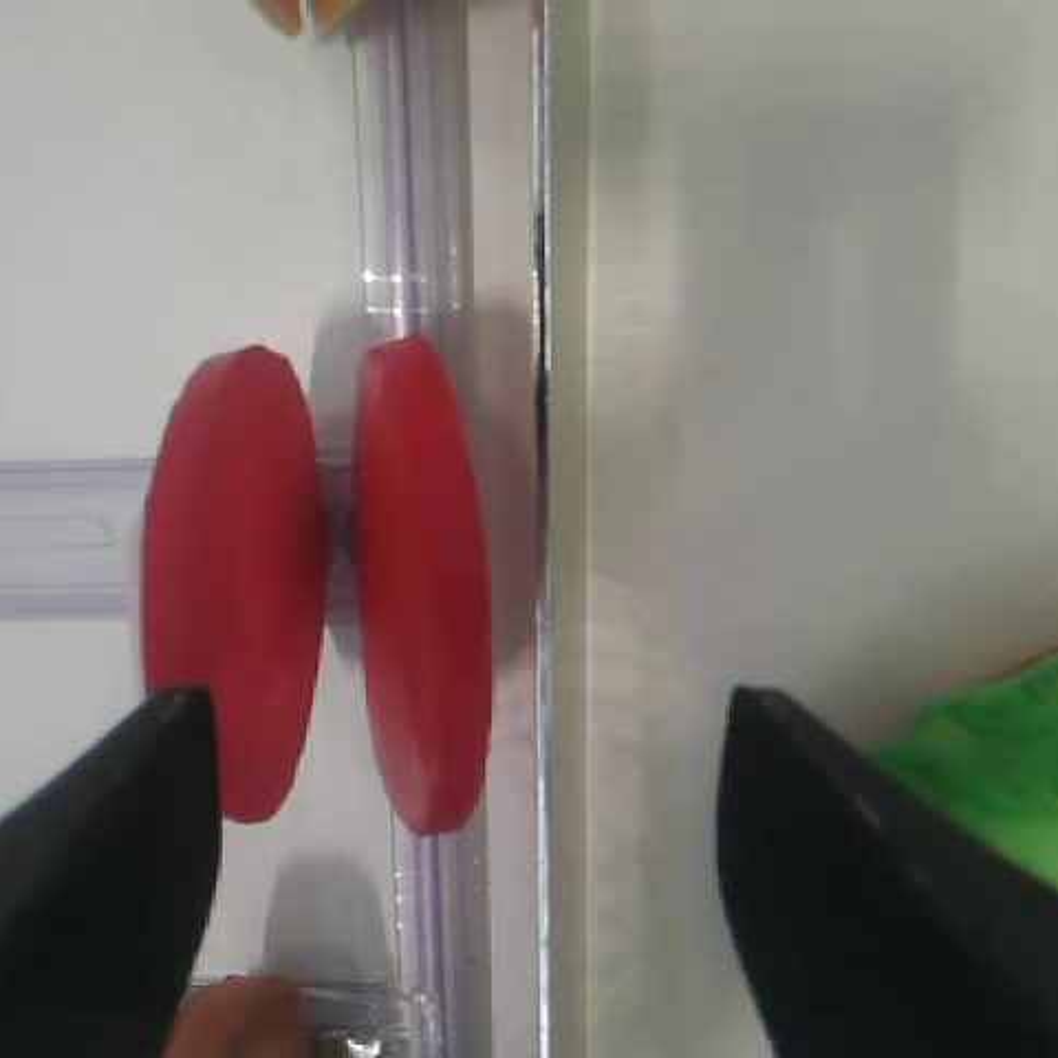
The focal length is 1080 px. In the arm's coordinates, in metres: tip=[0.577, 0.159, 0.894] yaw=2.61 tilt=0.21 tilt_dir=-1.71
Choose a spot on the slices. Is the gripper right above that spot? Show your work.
Slices: at (424, 578)
Spot straight below the gripper: (482, 639)
Offset right in the image ~ -0.008 m
Offset up in the image ~ 0.008 m
Image right, in the arm's axes = (cos(yaw), sin(yaw)) = (cos(2.61), sin(2.61)) = (-0.862, 0.507)
Image up, in the arm's axes = (-sin(yaw), cos(yaw)) = (-0.507, -0.862)
Move = offset right * image right + offset up * image up = -0.008 * (-0.862, 0.507) + 0.008 * (-0.507, -0.862) = (0.003, -0.011) m
Target = tip + move = (0.577, 0.159) + (0.003, -0.011) = (0.580, 0.148) m
Length of the move = sqrt(0.003**2 + (-0.011)**2) = 0.011 m
Lined up (within 0.02 m)? 0.011 < 0.02, so yes
